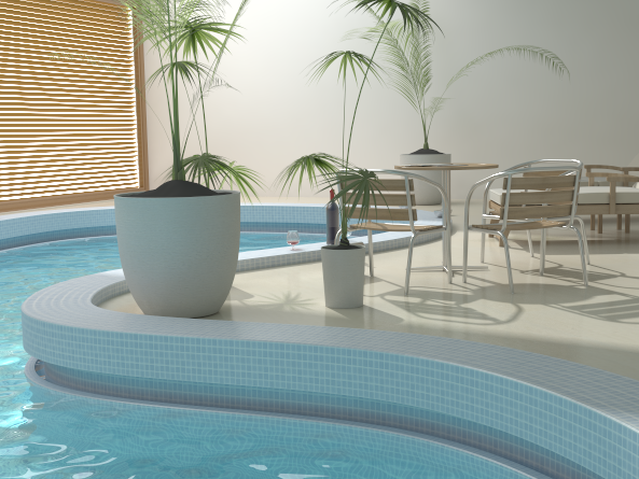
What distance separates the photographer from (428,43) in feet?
42.6

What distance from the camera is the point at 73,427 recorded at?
13.3 ft

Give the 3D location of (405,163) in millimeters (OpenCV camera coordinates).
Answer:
(1094, -968, 12053)

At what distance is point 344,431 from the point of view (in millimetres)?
3909

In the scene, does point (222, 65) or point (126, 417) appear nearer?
point (126, 417)

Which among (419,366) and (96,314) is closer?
(419,366)

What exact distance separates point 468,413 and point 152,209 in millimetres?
2029

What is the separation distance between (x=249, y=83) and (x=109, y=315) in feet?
32.2

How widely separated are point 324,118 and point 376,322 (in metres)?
9.18

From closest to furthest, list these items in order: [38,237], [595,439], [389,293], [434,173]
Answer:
[595,439]
[389,293]
[38,237]
[434,173]

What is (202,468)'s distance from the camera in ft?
11.6

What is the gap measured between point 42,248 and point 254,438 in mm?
7269

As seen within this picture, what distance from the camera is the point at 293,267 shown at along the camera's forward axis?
6815mm

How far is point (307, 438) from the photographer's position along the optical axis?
3.83m

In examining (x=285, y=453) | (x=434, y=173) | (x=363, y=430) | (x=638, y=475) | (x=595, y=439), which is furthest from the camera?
(x=434, y=173)

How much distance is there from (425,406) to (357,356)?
357mm

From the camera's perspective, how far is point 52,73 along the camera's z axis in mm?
13347

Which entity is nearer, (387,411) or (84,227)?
(387,411)

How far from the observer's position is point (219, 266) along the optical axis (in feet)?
16.3

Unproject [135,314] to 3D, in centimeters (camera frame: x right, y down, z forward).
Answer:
(-90, 37, 474)

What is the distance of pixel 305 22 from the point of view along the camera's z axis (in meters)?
13.7

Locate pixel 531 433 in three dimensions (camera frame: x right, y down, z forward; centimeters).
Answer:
(74, 67, 329)

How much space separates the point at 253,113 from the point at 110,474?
36.2ft
